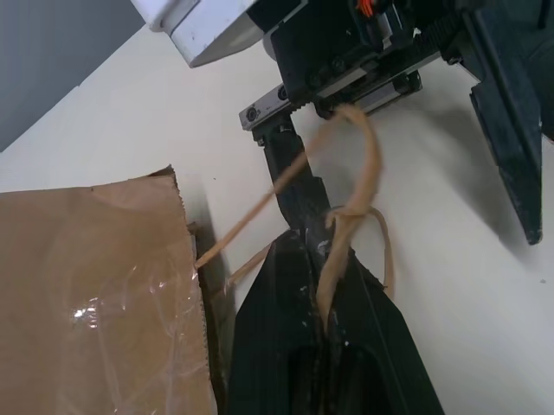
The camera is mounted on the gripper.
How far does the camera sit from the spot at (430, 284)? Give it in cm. 14.5 cm
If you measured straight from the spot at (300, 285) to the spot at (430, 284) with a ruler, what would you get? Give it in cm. 9.9 cm
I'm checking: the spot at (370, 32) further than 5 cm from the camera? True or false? true
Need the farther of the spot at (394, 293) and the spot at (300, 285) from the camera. the spot at (394, 293)
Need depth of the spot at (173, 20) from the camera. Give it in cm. 8.0 cm
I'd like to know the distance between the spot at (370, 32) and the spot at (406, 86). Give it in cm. 6.2 cm
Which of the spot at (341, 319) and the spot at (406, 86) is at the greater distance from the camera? the spot at (406, 86)
